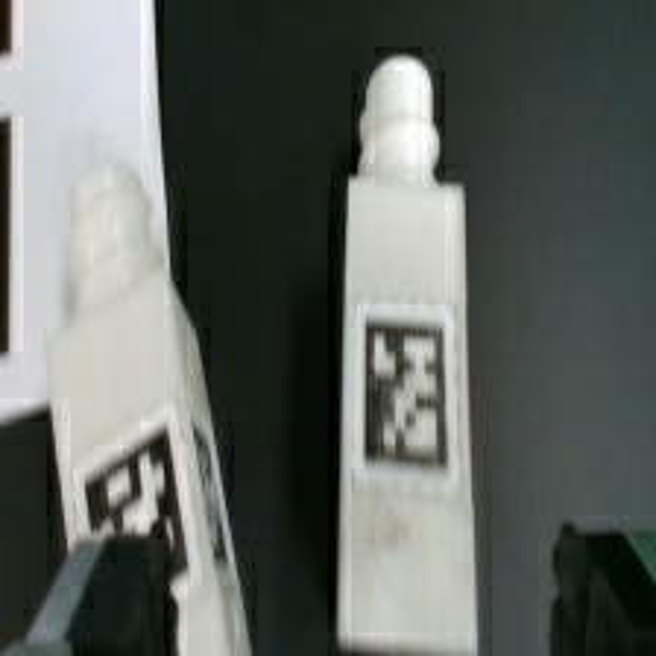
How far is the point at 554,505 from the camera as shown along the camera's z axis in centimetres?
13.5

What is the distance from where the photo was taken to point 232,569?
0.405 feet

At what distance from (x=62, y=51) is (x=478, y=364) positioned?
5.96 inches

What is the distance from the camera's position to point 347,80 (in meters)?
0.161

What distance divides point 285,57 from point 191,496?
96mm

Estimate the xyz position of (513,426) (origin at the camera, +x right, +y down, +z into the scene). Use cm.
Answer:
(5.4, 1.7, 13.9)

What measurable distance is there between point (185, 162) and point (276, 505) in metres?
0.071

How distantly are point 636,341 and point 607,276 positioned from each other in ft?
0.046

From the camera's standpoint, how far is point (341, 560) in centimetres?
10.2

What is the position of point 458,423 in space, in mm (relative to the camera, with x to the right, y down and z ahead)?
(29, 13, 108)

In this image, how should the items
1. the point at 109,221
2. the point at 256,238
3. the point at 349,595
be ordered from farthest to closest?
the point at 256,238 → the point at 109,221 → the point at 349,595

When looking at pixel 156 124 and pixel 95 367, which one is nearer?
pixel 95 367

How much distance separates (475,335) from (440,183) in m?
0.031

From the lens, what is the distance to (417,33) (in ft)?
0.542

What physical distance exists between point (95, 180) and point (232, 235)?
0.132 ft

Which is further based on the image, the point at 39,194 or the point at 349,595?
the point at 39,194

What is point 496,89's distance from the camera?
0.530ft

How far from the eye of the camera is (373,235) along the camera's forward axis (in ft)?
0.381

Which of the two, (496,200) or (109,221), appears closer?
(109,221)

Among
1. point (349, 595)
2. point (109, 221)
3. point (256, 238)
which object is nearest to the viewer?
point (349, 595)

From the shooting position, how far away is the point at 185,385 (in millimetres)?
110

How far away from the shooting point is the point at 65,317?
0.142 m

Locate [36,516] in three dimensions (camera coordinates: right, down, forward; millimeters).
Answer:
(-84, 31, 131)
